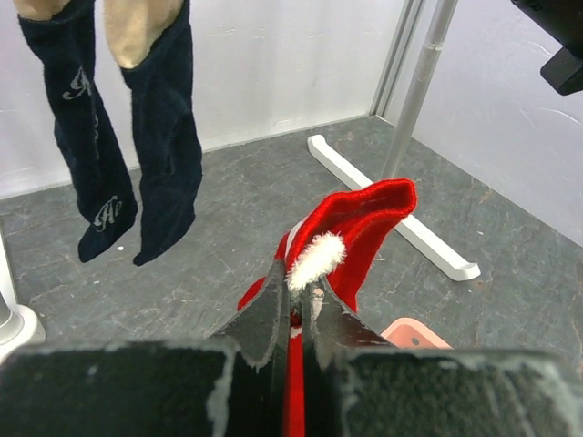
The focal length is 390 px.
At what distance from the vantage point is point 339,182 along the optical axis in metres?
0.672

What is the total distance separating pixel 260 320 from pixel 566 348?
1.785 feet

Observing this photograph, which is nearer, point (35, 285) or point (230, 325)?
point (230, 325)

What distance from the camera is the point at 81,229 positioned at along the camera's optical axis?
0.495m

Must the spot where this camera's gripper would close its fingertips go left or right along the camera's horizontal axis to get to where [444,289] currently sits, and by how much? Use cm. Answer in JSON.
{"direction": "right", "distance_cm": 20.4}

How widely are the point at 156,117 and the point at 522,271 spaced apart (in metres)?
0.572

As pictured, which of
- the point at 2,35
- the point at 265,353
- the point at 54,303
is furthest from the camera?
the point at 2,35

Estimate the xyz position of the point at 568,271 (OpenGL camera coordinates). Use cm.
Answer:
(43.2, -8.3, -59.4)

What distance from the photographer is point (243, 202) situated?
1.934 feet

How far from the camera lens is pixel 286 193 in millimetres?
623

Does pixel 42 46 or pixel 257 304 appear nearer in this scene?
pixel 257 304

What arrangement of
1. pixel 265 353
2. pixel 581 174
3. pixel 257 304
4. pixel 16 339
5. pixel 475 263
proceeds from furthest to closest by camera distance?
pixel 581 174
pixel 475 263
pixel 16 339
pixel 257 304
pixel 265 353

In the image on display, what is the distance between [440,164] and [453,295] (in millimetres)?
353

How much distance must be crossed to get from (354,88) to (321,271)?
81.2 cm

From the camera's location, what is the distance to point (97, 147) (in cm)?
22.7

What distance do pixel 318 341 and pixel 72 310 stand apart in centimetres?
41.3

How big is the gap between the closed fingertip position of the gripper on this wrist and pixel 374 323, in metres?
0.343

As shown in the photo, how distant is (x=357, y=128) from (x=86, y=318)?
2.073ft

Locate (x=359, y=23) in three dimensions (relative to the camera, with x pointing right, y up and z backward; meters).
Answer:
(0.132, 0.378, -0.755)

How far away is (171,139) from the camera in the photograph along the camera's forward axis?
0.749 feet

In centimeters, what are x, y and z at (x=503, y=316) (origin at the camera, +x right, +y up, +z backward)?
(27.7, -12.8, -50.3)

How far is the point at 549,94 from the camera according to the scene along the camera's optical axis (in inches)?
25.88

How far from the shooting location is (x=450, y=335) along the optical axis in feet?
1.526

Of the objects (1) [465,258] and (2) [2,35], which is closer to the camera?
(2) [2,35]

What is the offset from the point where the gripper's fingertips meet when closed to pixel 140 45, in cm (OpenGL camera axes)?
(-6.9, 9.6, -2.6)

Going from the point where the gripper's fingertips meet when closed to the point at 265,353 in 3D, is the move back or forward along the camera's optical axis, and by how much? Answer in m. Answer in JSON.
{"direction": "back", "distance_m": 0.081}

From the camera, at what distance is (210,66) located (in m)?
0.619
